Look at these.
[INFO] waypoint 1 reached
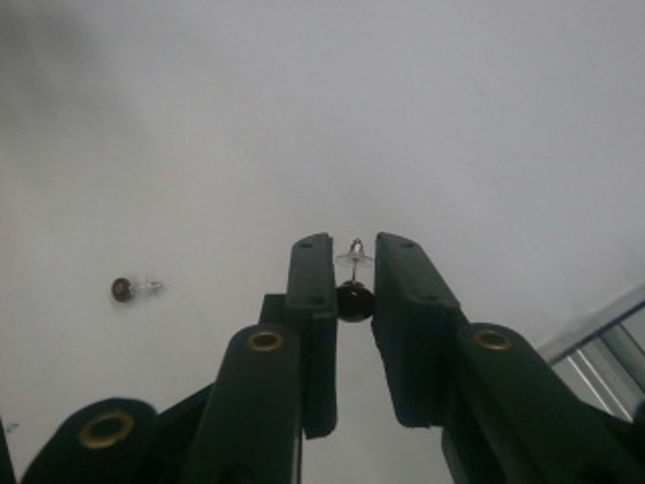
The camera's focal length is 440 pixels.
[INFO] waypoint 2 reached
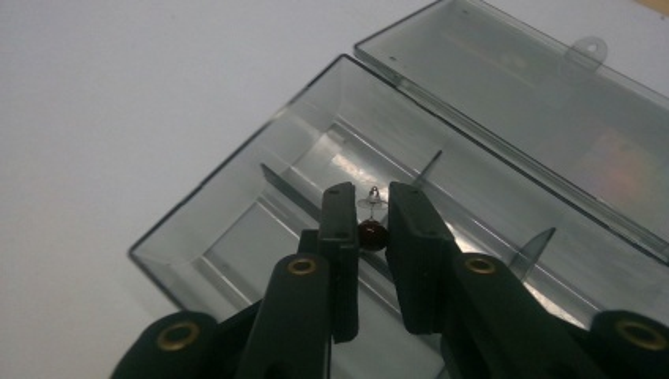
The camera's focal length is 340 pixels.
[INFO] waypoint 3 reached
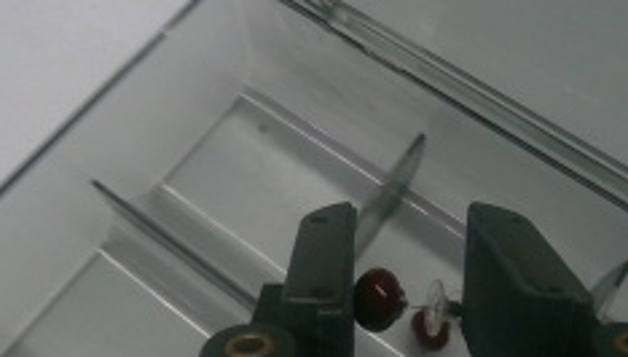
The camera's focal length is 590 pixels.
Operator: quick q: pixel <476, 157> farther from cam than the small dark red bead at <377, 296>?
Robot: yes
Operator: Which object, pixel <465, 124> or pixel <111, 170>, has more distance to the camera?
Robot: pixel <111, 170>
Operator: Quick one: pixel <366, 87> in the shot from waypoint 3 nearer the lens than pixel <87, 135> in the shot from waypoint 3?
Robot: yes
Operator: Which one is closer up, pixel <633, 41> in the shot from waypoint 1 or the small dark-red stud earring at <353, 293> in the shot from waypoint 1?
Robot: the small dark-red stud earring at <353, 293> in the shot from waypoint 1
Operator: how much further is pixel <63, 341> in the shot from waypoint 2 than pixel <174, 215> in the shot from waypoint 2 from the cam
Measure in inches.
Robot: 0.9 inches
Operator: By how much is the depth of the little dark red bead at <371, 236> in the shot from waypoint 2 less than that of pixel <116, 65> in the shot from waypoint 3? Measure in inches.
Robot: 3.8 inches
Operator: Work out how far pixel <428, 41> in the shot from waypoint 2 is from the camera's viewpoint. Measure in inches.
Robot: 8.5 inches
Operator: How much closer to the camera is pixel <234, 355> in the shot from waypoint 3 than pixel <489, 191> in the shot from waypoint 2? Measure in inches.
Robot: 3.9 inches
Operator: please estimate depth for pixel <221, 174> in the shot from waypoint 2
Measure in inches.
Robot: 5.4 inches
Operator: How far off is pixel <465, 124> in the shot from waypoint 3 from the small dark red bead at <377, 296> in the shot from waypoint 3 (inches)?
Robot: 2.6 inches
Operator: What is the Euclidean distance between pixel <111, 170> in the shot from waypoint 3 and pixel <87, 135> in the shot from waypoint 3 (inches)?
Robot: 0.6 inches
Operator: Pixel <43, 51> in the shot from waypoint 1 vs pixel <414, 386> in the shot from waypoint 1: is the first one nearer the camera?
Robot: no
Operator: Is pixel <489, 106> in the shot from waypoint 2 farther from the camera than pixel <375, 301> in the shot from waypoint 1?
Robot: yes
